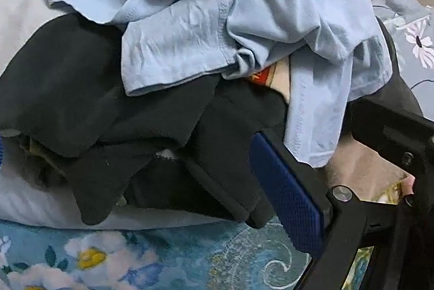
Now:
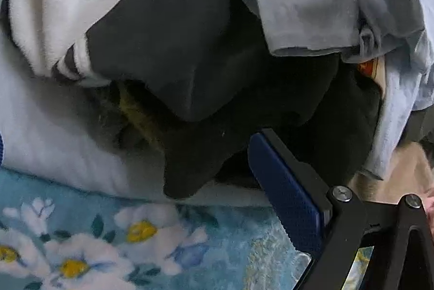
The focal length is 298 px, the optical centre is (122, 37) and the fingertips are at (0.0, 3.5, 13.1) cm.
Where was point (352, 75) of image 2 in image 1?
[245, 86]
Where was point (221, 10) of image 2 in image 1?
[98, 53]
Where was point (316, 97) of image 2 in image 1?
[191, 119]
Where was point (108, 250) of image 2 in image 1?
[63, 277]
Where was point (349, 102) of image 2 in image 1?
[243, 115]
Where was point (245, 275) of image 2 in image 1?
out of view
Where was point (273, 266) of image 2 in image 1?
[240, 277]
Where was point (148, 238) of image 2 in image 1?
[99, 264]
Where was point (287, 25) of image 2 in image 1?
[140, 66]
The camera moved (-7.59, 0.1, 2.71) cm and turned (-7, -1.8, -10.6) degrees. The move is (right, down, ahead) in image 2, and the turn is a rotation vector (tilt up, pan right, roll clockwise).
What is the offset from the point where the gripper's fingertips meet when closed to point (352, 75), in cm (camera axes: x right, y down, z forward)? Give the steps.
Match in image 1: (245, 86)
Lens distortion: too large to triangulate
Depth ~ 15.6 cm
Right of the camera ~ 15.6 cm
Down from the camera ~ 2.6 cm
Offset = (right, down, depth) - fingertips = (15.6, 2.6, 15.6) - (0.0, 3.5, 13.1) = (15.6, -0.9, 2.5) cm
Would closing now pinch that exact spot? no
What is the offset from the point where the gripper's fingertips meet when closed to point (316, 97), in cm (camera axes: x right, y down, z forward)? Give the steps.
Match in image 1: (191, 119)
Lens distortion: too large to triangulate
Depth ~ 14.6 cm
Right of the camera ~ 11.5 cm
Down from the camera ~ 3.5 cm
Offset = (right, down, depth) - fingertips = (11.5, 3.5, 14.6) - (0.0, 3.5, 13.1) = (11.5, 0.0, 1.5) cm
Would closing now pinch that exact spot? no
